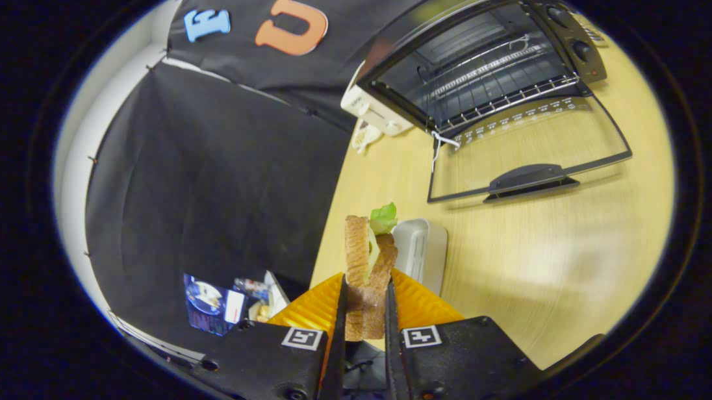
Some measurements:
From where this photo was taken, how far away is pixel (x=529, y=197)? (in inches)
8 in.
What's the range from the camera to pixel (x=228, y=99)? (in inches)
30 in.
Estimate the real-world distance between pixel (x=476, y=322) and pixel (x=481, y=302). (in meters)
0.18 m.
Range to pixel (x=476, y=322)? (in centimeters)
6 cm.
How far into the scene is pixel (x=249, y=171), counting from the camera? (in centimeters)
86 cm.
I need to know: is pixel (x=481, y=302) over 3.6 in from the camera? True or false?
True.
